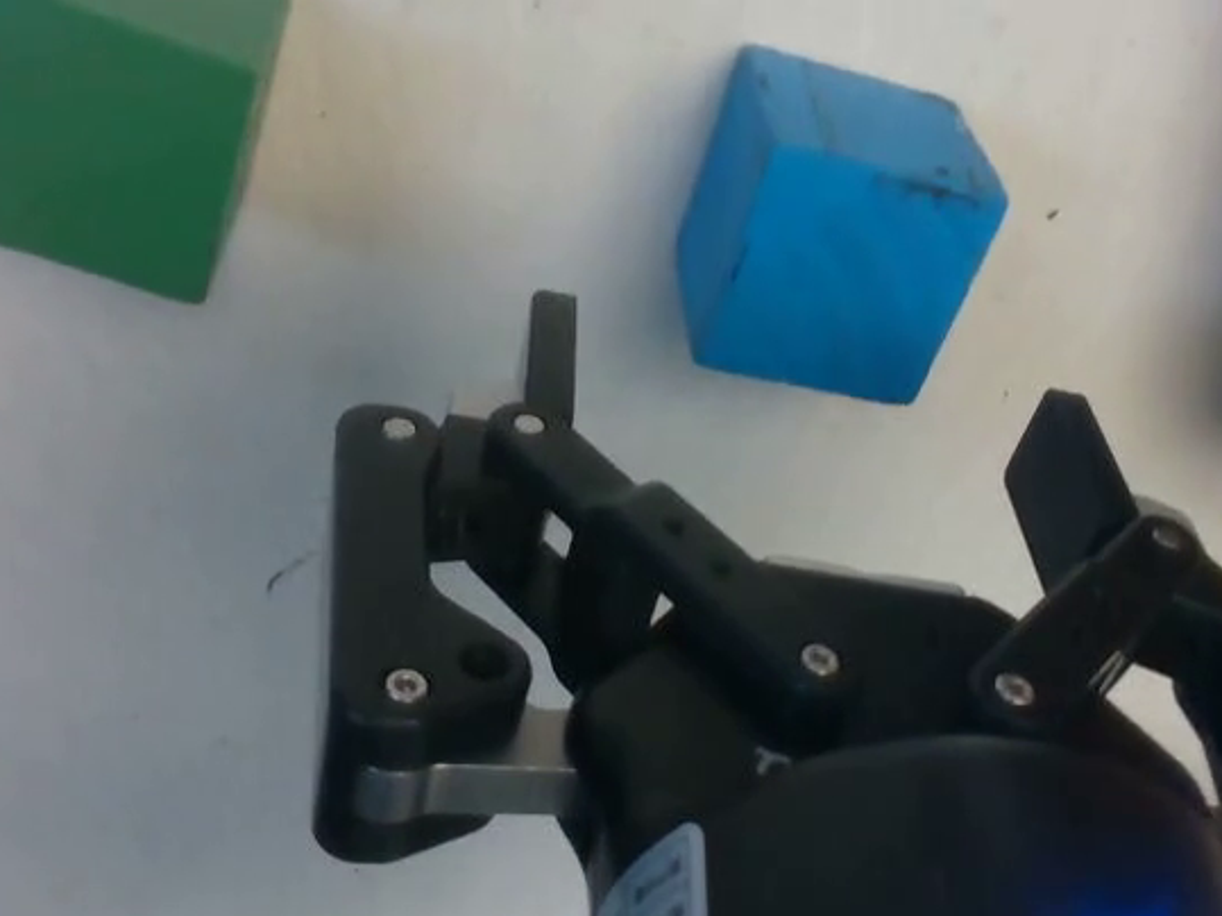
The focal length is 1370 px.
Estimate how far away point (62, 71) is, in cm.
24.0
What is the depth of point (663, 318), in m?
0.334
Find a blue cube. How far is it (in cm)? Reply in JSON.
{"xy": [835, 223], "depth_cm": 26.5}
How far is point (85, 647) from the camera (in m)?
0.391
